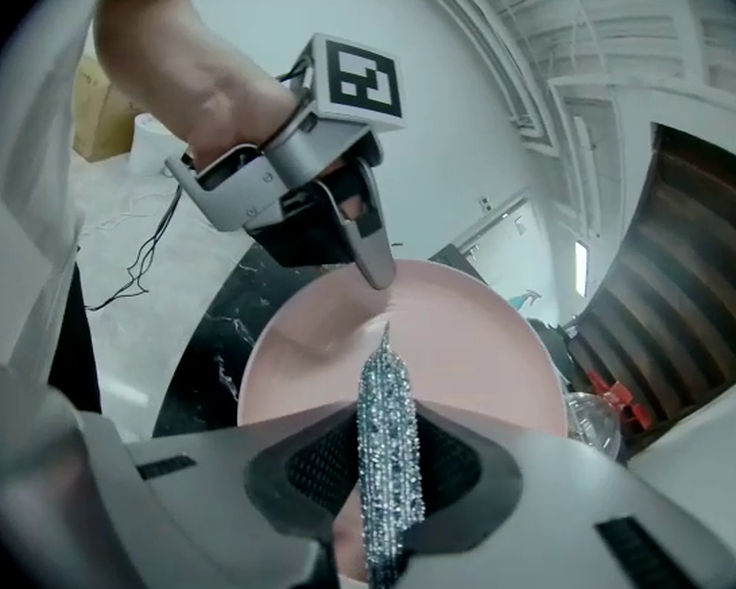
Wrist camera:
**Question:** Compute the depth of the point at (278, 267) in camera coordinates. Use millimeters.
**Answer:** 374

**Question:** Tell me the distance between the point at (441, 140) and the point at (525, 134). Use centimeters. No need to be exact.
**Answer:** 92

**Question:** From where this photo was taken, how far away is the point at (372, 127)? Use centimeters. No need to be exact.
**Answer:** 10

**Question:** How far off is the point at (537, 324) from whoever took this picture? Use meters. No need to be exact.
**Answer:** 1.05

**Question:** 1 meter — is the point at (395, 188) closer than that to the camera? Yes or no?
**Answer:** no

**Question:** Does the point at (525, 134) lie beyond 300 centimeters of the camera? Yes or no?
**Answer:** no

